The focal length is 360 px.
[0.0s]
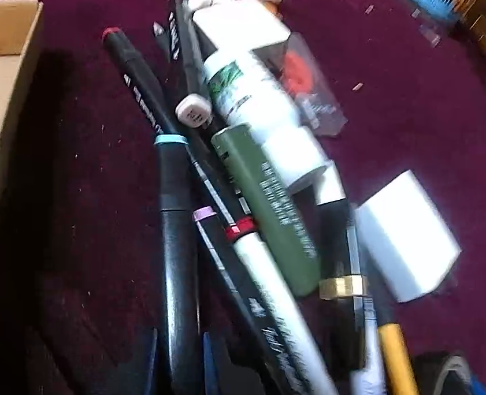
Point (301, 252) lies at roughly 6 inches from the camera.
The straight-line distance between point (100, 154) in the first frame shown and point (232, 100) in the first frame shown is 3 inches.
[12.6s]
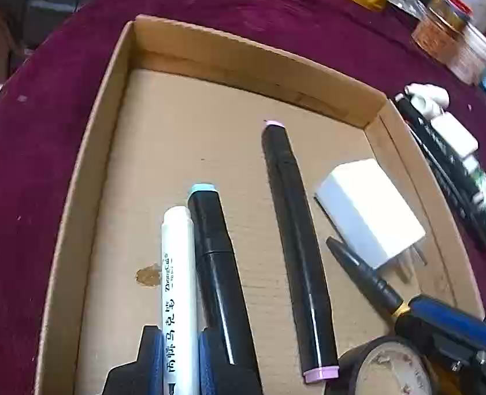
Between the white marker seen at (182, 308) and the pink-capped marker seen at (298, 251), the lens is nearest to the white marker.
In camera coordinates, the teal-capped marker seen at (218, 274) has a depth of 5 inches.
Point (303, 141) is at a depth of 9 inches.
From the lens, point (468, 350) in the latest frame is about 5 inches away.
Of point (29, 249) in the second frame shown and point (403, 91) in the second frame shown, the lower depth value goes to point (29, 249) in the second frame shown.
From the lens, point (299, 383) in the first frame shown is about 5 inches away.
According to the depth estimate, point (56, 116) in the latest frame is 7 inches from the camera.
